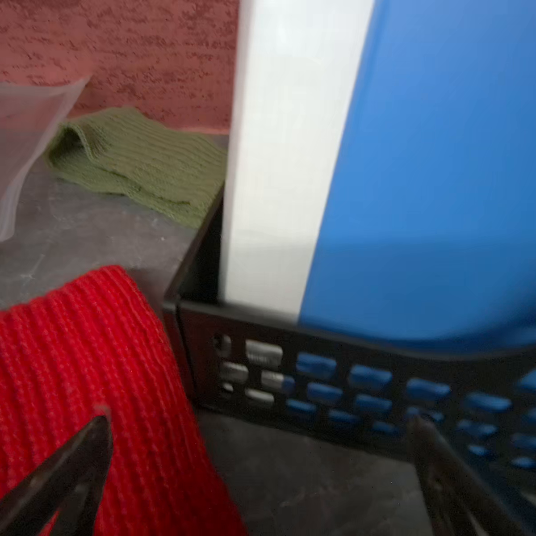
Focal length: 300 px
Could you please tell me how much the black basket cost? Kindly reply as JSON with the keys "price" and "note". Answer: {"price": null, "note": "I'm sorry, but the price can't be told from the photo."}
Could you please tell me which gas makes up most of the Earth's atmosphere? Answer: Nitrogen.
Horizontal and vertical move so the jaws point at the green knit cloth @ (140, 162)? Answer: 12.1 cm to the left; 3.9 cm up
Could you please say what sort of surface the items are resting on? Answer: They are resting on a dark grey surface.
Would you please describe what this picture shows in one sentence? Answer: A red knit cloth lies beside a black basket with holes in its side that holds a blue and white object, with a folded green knit cloth and something translucent further back.
